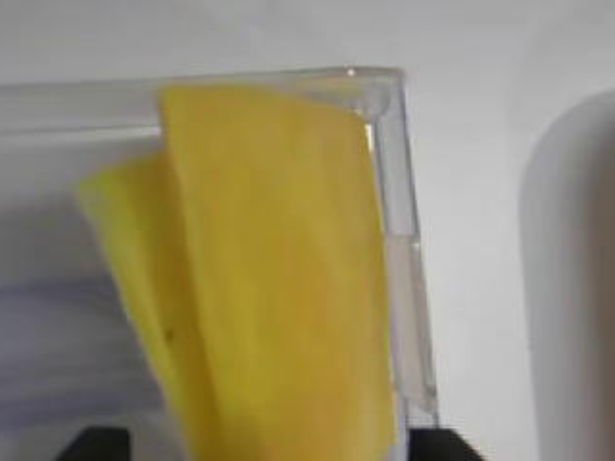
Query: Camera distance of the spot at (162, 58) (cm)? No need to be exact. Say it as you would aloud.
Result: Twenty-three centimetres.
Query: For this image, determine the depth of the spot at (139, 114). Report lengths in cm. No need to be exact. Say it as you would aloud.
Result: Twenty-three centimetres.
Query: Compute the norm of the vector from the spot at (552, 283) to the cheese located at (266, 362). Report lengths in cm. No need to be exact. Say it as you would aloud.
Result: Eleven centimetres.
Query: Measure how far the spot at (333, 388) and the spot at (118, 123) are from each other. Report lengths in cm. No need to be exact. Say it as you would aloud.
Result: Nine centimetres.
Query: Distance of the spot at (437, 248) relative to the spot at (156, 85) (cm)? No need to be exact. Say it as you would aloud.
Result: Eight centimetres.
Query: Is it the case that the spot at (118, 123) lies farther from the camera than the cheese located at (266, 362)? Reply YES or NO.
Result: YES.
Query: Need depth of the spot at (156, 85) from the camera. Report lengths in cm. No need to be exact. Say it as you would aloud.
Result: Twenty-three centimetres.
